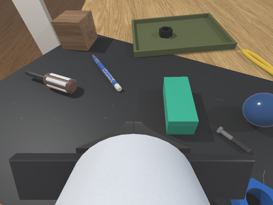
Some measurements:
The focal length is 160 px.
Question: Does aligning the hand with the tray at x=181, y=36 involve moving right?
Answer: yes

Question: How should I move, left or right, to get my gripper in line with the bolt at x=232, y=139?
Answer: right

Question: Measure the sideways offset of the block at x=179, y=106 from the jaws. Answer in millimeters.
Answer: right: 53 mm

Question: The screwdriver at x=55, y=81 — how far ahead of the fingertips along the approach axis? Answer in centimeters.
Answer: approximately 11.7 cm

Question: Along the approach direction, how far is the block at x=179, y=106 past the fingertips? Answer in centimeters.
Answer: approximately 5.2 cm

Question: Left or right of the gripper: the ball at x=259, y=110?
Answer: right

